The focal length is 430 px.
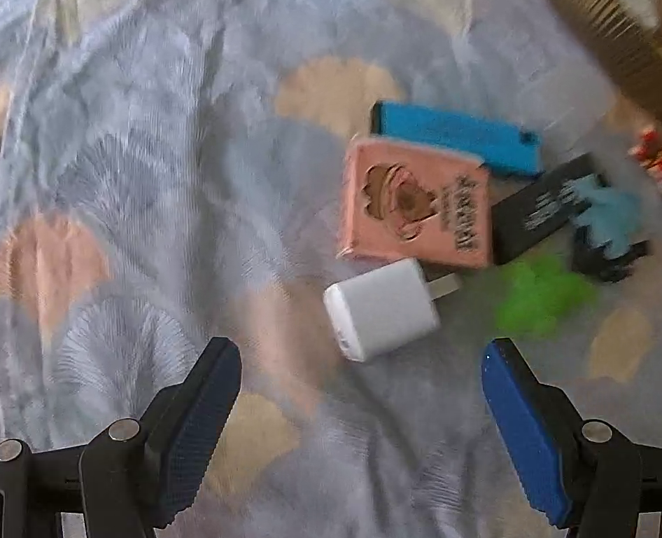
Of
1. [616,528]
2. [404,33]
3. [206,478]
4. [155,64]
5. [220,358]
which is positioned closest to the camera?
[616,528]

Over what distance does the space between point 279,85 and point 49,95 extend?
0.340 ft

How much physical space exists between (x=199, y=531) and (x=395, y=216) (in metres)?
0.14

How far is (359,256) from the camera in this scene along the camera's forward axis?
14.5cm

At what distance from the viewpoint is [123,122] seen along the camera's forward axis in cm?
15.1

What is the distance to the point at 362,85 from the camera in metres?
0.17

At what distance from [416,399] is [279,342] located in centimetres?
5.5

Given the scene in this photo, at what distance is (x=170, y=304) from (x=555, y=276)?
147 millimetres

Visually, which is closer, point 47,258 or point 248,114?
point 47,258

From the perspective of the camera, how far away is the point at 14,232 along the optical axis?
13.6 centimetres

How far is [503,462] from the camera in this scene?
157 millimetres

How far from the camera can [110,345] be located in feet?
0.45

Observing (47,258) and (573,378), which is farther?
(573,378)

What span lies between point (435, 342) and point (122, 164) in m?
0.14

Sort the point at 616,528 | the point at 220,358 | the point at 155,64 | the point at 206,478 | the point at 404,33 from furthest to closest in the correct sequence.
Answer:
the point at 404,33 → the point at 155,64 → the point at 206,478 → the point at 220,358 → the point at 616,528

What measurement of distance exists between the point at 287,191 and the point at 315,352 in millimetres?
60

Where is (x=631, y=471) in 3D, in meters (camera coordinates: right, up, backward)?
(0.053, -0.038, -0.057)

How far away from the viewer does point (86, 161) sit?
0.479 feet

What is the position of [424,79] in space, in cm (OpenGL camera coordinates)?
(4.3, 8.7, -18.2)

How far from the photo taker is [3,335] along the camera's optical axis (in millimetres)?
129

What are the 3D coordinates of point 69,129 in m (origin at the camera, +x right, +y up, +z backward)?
(-0.108, 0.054, -0.146)

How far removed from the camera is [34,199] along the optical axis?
5.49 inches

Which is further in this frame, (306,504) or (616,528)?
(306,504)
